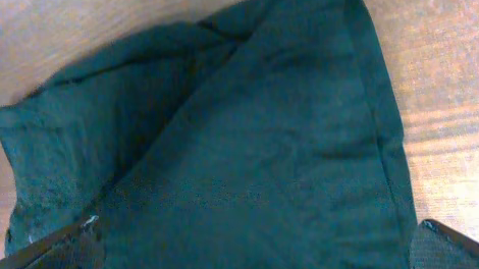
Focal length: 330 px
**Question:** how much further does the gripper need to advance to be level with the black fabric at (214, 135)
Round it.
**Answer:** approx. 0.18 m

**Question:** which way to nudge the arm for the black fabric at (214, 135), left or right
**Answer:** left

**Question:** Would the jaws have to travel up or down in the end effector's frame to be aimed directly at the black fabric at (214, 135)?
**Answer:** down

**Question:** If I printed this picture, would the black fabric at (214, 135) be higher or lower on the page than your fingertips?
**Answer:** higher

